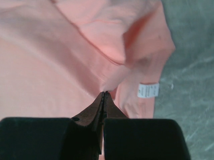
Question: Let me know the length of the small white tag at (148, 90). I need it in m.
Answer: It's about 0.035 m long.

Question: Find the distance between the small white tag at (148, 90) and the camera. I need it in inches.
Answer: Around 8.8 in.

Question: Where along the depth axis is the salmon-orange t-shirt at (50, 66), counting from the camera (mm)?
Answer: 230 mm or so.

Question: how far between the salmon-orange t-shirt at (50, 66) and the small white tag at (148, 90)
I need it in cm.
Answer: About 17.3 cm, straight-line.

